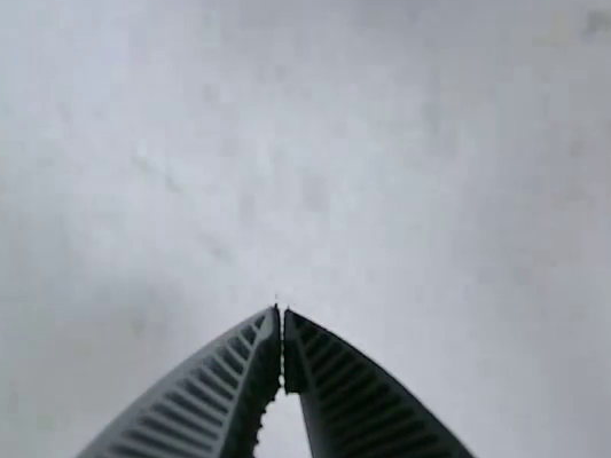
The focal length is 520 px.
So how far away from us is the surface at (256,338) in this picture? I need it in centimeters. Number only.
11.7
Give me the direct distance from the surface at (135,329) to the surface at (509,313). I need it in centimeters. Number only.
14.8
What's the depth of the surface at (206,284) in this frame? I need it in centimeters. Number only.
21.0
what depth is the surface at (271,211) at
I need it in centimeters. Number only.
20.6
distance camera the surface at (474,365)
I need it in centimeters. Number only.
19.4
Estimate the distance that separates the surface at (256,338) and the surface at (271,211). I need it in centimeters. Number only.
9.4
